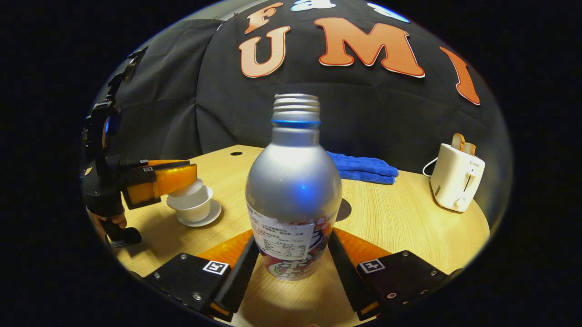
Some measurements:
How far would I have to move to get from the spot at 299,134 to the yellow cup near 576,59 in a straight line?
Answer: I don't see the yellow cup anywhere in the frame.
hey which is further back, the white teacup or the spot at 344,207
Answer: The spot at 344,207.
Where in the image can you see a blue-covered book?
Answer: I'd need a view that shows the blue-covered book, and this one doesn't.
The spot at 283,175 further away than the spot at 202,101?
Answer: No.
